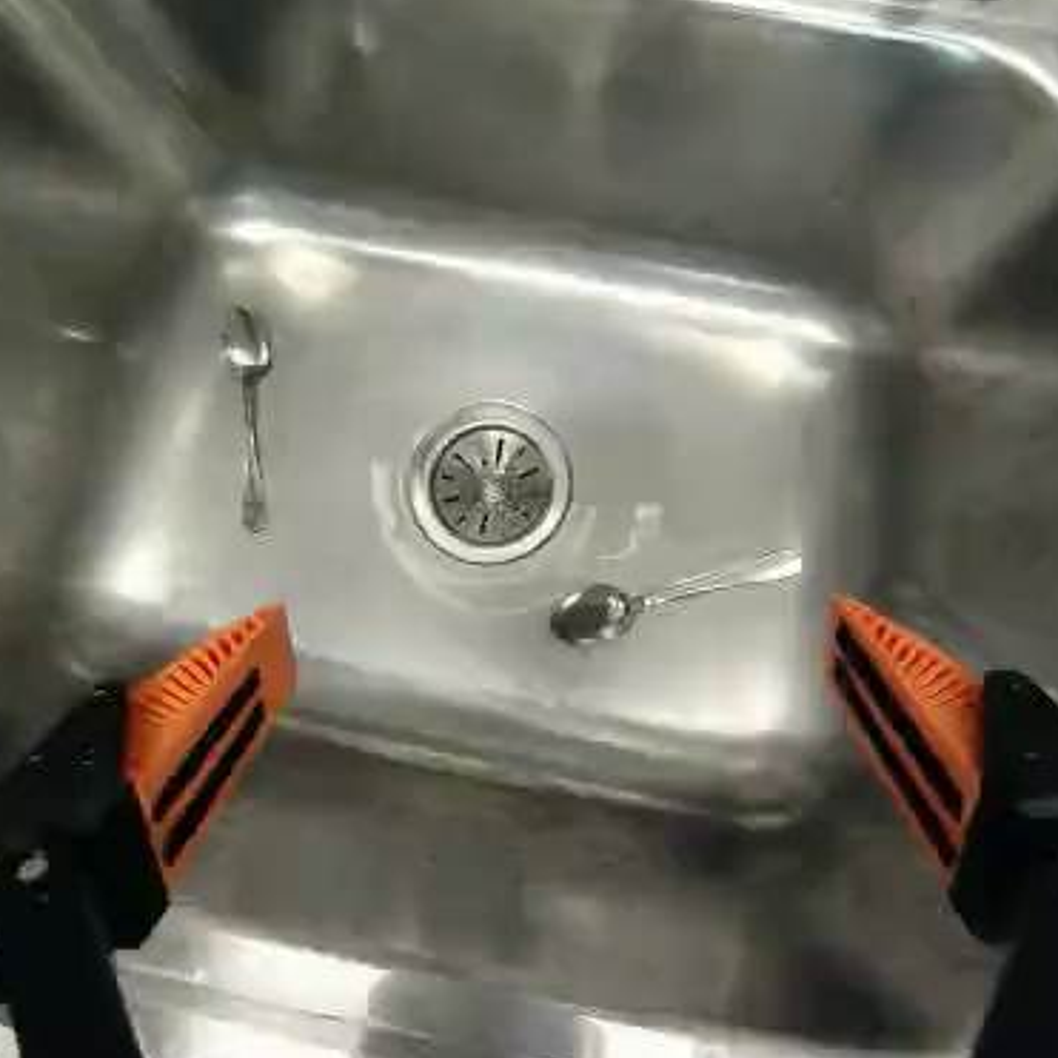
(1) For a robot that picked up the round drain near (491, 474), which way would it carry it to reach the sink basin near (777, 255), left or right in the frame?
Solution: right
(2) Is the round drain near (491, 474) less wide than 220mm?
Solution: yes
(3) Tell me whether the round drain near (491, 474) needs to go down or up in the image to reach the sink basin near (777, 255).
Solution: up
